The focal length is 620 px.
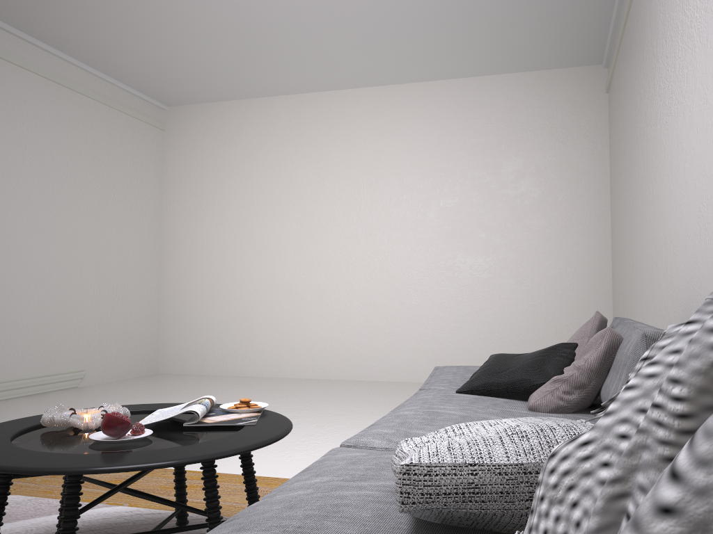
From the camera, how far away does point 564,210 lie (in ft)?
20.3

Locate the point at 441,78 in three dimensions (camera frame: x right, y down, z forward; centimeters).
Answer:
(64, -201, 655)

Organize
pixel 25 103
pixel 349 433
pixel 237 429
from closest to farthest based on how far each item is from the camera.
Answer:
pixel 237 429
pixel 349 433
pixel 25 103

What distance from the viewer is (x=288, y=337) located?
22.6ft

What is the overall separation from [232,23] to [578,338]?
13.6 feet

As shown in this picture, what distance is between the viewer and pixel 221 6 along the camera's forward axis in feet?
16.3

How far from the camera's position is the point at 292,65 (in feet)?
20.3

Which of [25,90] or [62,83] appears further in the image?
[62,83]

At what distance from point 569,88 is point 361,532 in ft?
19.8

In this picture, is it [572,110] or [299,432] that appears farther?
[572,110]

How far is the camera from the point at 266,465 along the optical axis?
124 inches

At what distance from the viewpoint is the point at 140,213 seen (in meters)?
7.03

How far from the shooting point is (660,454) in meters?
0.44

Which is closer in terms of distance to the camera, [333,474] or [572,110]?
[333,474]

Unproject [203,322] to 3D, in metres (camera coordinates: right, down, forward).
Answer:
(-2.07, 0.64, 7.19)

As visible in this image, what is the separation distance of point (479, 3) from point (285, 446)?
144 inches

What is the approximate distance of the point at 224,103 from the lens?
23.9ft

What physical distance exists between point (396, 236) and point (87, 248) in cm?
315

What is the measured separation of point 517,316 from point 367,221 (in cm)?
188

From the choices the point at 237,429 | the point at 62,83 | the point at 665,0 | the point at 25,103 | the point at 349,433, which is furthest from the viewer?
the point at 62,83

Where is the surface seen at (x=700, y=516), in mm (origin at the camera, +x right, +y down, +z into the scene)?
(173, 135, 335)

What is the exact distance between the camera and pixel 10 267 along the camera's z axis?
17.5 ft

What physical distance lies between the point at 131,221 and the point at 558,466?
6.95 metres
